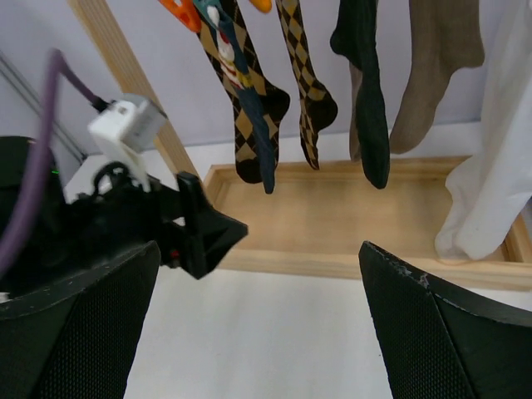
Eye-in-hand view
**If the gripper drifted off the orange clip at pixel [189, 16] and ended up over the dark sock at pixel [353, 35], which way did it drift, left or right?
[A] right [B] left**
[A] right

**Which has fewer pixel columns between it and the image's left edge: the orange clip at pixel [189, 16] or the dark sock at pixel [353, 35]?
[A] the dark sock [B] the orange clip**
[B] the orange clip

